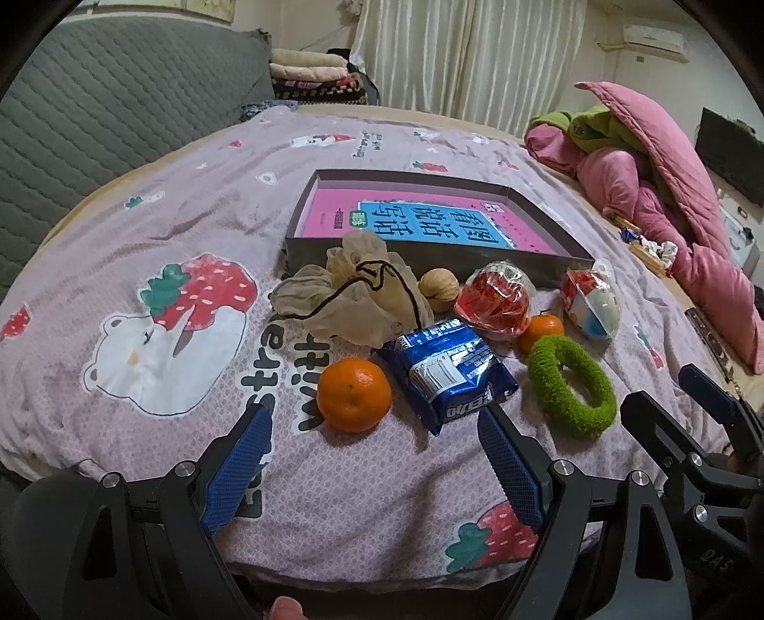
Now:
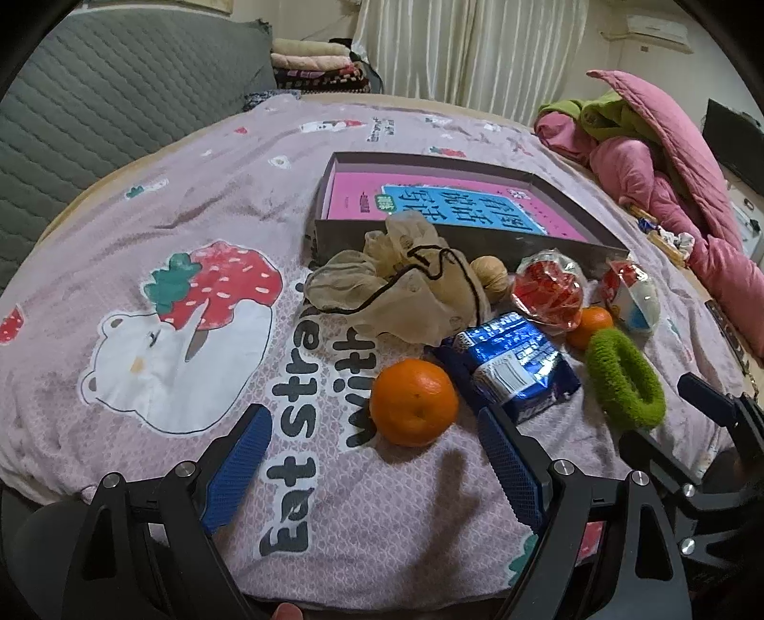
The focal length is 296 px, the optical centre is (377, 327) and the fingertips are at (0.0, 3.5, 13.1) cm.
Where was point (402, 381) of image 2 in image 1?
[341, 376]
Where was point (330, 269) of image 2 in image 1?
[293, 281]
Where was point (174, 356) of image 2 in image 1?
[164, 352]
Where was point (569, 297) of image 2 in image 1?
[510, 305]
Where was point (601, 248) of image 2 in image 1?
[565, 258]
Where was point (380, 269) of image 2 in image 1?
[335, 282]
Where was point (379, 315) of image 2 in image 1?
[327, 320]
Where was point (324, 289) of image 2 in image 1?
[287, 298]
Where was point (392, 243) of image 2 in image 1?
[345, 259]
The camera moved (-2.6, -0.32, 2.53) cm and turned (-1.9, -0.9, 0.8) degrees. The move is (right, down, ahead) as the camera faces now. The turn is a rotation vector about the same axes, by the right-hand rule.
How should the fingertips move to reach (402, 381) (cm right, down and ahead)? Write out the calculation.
Match in image 1: (341, 376)
Lens distortion: small
Corrected for the turn = (341, 376) rotated by (1.9, 0.9, -0.8) degrees = (346, 366)
Disparity in x = 346 - 402 = -56 px
Pixels from centre = 346 - 377 = -31 px
Depth = (focal length * move right - pixels from centre * move ahead) / disparity = (296 * (-2.6) - (-31) * 2.53) / (-56) = (-769.6 - (-78.43)) / (-56) = -691.17 / (-56) = 12.3 cm
Right of the camera = (x - centre x) * depth / focal length = (402 - 377) * 12.3 / 296 = 1.0 cm
Down from the camera = (y - centre y) * depth / focal length = (381 - 327) * 12.3 / 296 = 2.2 cm
Offset = (right, down, depth) - fingertips = (1.0, 2.2, 12.3) - (0.0, 3.5, 13.1) = (1.0, -1.3, -0.8) cm
If I closed now, would that point be between the fingertips? maybe
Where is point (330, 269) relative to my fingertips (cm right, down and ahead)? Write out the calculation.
Match in image 1: (293, 281)
Lens distortion: too large to triangulate
Depth by eye ~ 15.8 cm
Right of the camera = (x - centre x) * depth / focal length = (330 - 377) * 15.8 / 296 = -2.5 cm
Down from the camera = (y - centre y) * depth / focal length = (269 - 327) * 15.8 / 296 = -3.1 cm
Offset = (right, down, depth) - fingertips = (-2.5, -3.1, 15.8) - (0.0, 3.5, 13.1) = (-2.5, -6.6, 2.7) cm
If I closed now, would that point be between the fingertips? no
